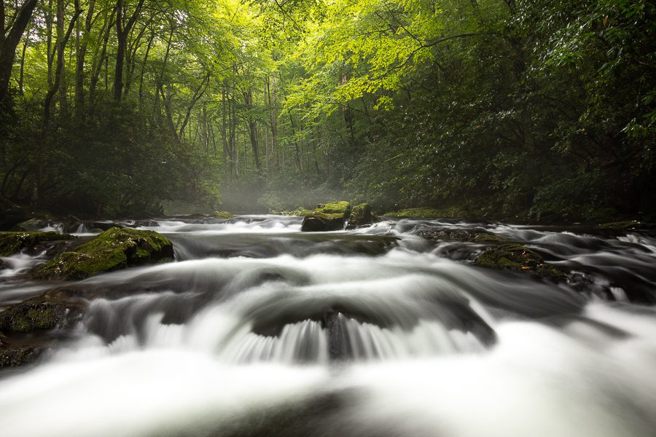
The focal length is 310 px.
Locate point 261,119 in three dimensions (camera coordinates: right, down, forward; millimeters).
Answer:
(-5282, -7880, 24391)

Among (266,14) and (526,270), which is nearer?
(526,270)

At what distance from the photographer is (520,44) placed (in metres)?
8.80

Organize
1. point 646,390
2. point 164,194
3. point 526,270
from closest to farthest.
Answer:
point 646,390, point 526,270, point 164,194

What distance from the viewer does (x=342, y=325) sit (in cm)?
290

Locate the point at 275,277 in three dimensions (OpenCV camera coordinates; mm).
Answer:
(-754, 859, 4453)

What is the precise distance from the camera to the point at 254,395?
2.32m

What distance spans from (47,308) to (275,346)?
216cm

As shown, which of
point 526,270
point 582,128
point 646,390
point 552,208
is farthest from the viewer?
point 552,208

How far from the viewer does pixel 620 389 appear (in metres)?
2.36

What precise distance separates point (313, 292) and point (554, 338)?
2.66 m

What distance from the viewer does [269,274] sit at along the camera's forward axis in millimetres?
4520

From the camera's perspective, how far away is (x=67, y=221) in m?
8.81

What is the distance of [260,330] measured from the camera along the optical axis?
122 inches

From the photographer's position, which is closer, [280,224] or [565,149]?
[565,149]

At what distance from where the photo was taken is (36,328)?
2750 millimetres

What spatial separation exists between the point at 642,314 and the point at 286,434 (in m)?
4.25

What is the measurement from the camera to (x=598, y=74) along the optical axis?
5238 millimetres

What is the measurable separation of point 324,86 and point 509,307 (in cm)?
1694

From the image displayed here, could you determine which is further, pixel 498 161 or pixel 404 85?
pixel 404 85

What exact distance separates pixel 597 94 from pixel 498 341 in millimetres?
5536

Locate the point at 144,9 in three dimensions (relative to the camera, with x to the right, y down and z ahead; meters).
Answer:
(-7.69, -8.79, 12.92)

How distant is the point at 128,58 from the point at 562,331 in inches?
691
